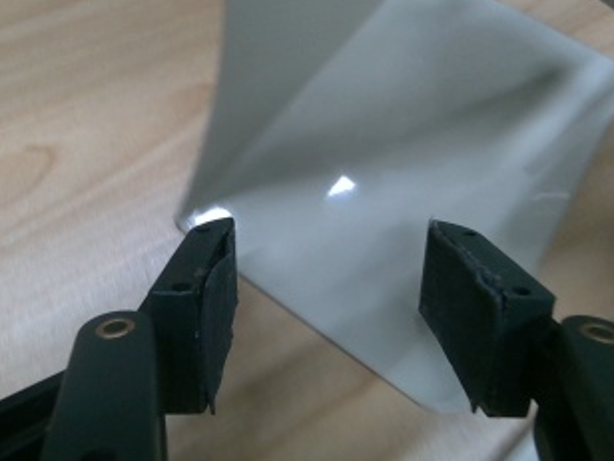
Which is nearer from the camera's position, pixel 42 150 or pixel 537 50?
pixel 42 150

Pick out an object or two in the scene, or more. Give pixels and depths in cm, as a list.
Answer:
- shiny grey plate (385, 160): 12.8 cm

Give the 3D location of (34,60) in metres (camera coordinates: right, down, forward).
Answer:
(-0.083, -0.052, 0.128)

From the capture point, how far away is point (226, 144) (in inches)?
4.88

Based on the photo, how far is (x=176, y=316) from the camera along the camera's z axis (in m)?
0.07

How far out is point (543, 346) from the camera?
2.71 inches

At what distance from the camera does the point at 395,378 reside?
0.347 ft

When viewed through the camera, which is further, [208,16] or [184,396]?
[208,16]

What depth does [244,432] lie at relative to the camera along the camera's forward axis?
0.10m

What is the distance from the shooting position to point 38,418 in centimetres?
6.0

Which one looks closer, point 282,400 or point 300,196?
point 282,400

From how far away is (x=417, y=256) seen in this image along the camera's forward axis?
11.8 cm

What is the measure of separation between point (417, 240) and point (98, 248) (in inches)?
3.32

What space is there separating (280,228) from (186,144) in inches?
1.45

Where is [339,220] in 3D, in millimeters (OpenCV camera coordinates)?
(9, -3, 119)

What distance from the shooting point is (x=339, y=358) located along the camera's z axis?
10.6 cm
